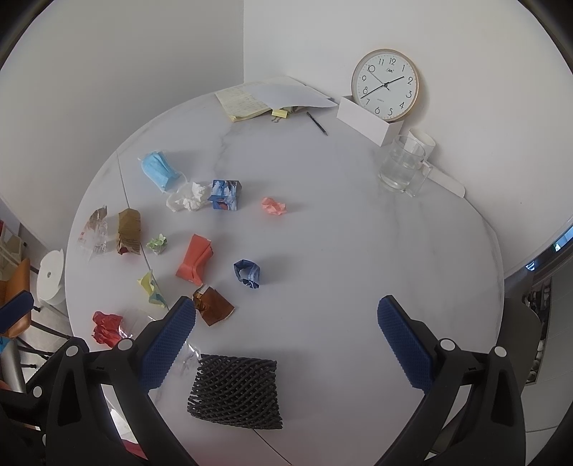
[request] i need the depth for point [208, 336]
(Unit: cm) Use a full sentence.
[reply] The camera is separated from point [208, 336] by 29.8 cm.
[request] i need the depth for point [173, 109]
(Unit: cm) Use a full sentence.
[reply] The camera is separated from point [173, 109] by 67.1 cm.
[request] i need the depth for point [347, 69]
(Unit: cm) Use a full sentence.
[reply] The camera is separated from point [347, 69] by 61.7 cm.
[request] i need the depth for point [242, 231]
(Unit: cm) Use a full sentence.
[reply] The camera is separated from point [242, 231] by 40.2 cm.
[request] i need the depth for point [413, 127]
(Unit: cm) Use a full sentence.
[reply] The camera is separated from point [413, 127] by 55.8 cm.
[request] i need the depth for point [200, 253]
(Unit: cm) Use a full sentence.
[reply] The camera is separated from point [200, 253] by 34.3 cm.
